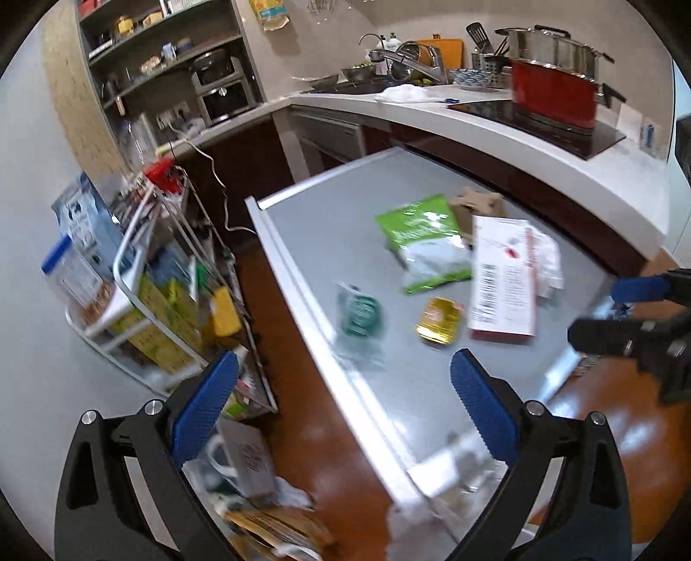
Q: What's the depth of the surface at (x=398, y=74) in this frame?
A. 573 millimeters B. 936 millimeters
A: B
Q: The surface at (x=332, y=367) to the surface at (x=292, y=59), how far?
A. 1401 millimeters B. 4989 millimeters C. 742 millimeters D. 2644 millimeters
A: A
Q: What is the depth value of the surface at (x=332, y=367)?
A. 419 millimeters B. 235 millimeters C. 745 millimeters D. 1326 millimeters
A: B
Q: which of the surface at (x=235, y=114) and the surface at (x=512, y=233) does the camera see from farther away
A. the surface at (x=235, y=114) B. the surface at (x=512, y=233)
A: A
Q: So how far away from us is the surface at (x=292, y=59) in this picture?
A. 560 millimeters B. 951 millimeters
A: B
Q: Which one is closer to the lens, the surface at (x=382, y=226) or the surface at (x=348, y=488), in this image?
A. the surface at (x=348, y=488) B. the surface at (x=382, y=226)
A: B
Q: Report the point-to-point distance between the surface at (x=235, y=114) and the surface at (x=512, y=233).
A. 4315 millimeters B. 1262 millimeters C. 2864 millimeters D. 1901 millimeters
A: B
